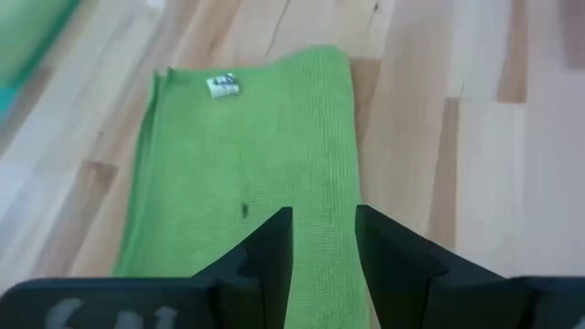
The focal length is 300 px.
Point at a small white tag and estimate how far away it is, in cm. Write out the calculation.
Pixel: (221, 87)
Endpoints: (208, 90), (238, 82)
Size in pixels = √((238 - 208)² + (90 - 82)²) = 31 px
True size ≈ 2.2 cm
Depth = focal length × true size / size in pixels = 300 × 2.2 / 31 = 21.3 cm
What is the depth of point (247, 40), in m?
0.241
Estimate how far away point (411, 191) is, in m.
0.166
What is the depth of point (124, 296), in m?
0.035
